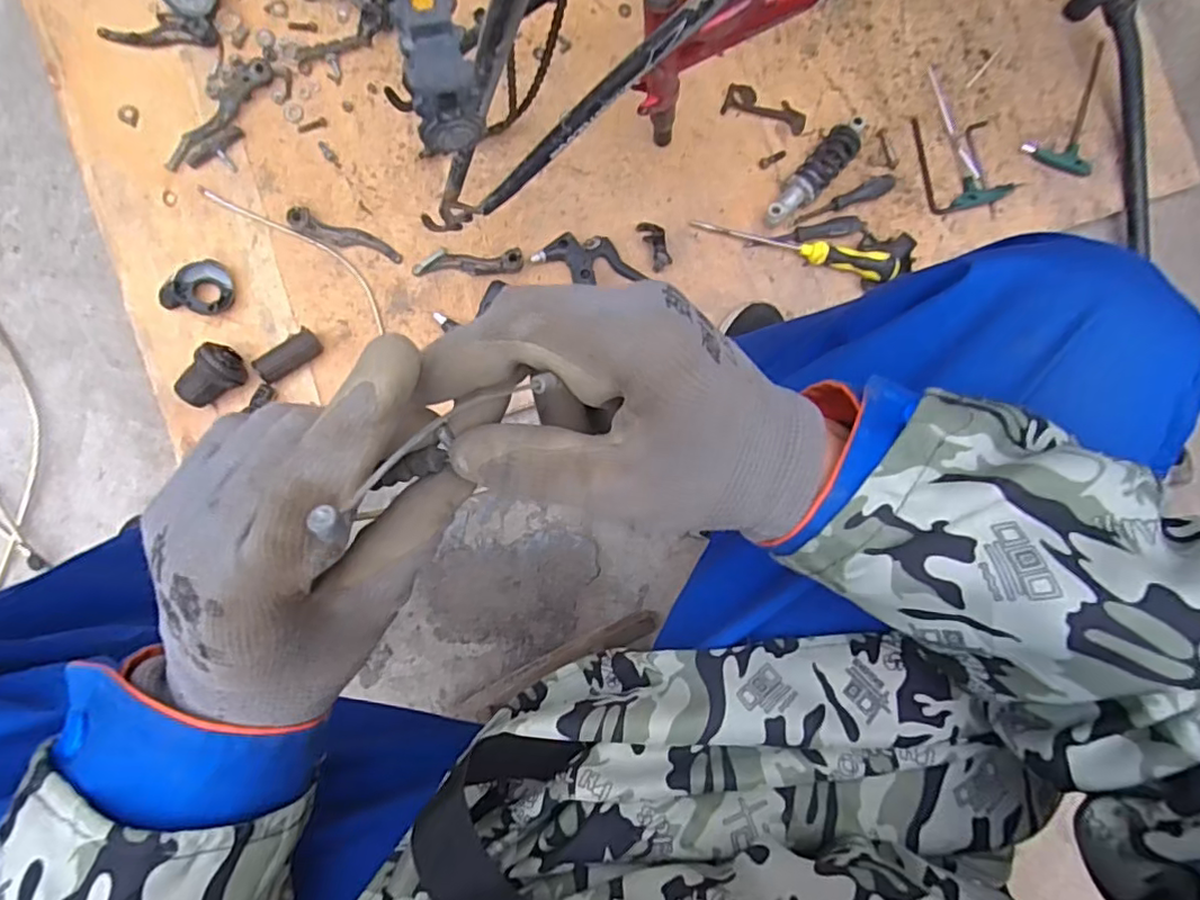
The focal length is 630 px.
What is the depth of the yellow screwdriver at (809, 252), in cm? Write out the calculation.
Edge pixels: (691, 226), (902, 268)
Physical size parallel to the image plane ≈ 25.4 cm
Size in pixels = √((902 − 691)² + (268 − 226)²) = 215 px
Depth = focal length × physical size / size in pixels = 630 × 25.4 / 215 = 74.4 cm
